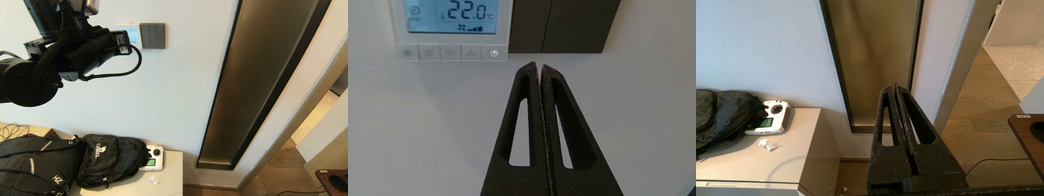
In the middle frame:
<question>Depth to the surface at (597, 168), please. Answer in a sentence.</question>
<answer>The distance between the lens and the surface at (597, 168) is 8.5 cm.</answer>
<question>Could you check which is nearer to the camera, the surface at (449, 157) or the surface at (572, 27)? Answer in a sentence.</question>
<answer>Of the surface at (449, 157) and the surface at (572, 27), the shallower in depth is the surface at (572, 27).</answer>
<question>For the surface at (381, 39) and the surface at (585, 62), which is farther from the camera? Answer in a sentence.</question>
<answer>Of the surface at (381, 39) and the surface at (585, 62), the one farther from the camera is the surface at (585, 62).</answer>
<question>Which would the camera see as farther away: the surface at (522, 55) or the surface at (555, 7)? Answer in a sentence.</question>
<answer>Comparing the surface at (555, 7) and the surface at (522, 55), the more distant object is the surface at (522, 55).</answer>
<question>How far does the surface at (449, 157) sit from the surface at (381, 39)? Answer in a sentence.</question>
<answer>The straight-line distance between the surface at (381, 39) and the surface at (449, 157) is 15.4 cm.</answer>
